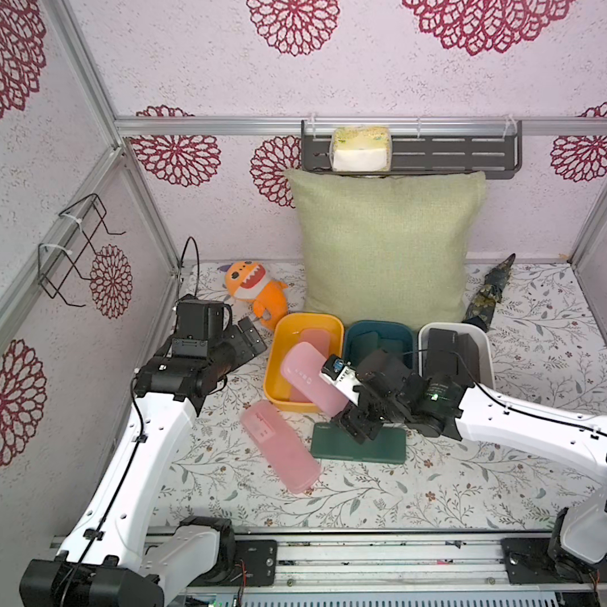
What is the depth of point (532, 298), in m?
1.155
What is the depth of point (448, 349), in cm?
100.2
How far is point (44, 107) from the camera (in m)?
0.760
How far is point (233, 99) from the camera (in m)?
0.917
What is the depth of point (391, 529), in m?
0.800
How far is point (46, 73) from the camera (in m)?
0.761
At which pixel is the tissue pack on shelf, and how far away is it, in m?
(354, 148), 0.921 m
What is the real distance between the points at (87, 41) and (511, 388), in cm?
114.8
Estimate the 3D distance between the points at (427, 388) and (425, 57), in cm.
67.2
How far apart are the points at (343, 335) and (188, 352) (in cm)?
46.8
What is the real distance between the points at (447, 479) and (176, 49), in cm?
101.3
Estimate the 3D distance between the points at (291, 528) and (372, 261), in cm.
55.5
